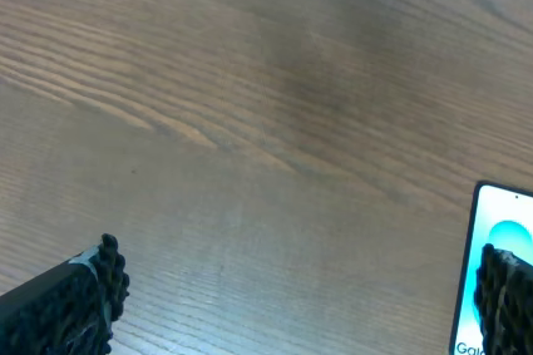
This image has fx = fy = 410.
[INFO] the phone at [511, 223] offset from gripper (L/R): Right: 19 centimeters
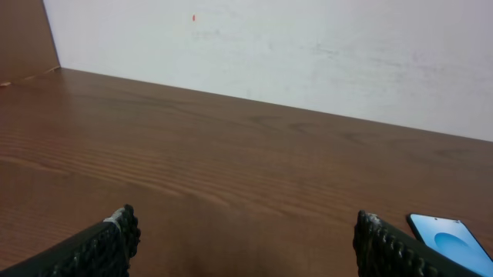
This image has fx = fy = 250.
[INFO] the phone at [442, 233] offset from gripper (L/R): Right: 25 centimeters
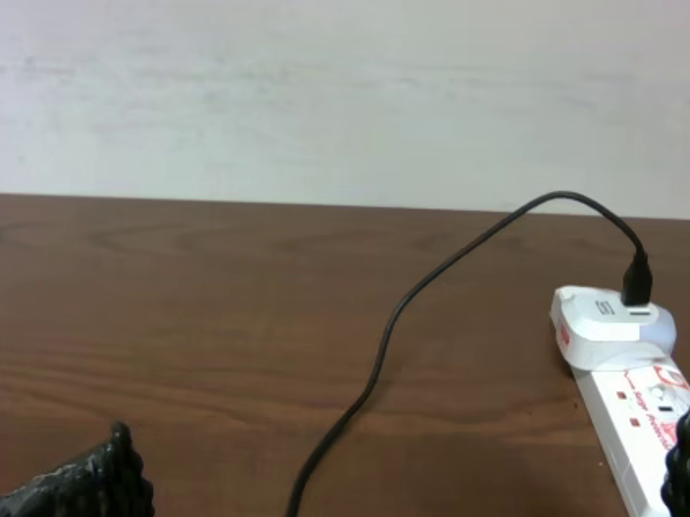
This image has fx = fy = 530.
[INFO] the white adapter at [617, 340] offset from gripper (L/R): Right: 13 centimeters
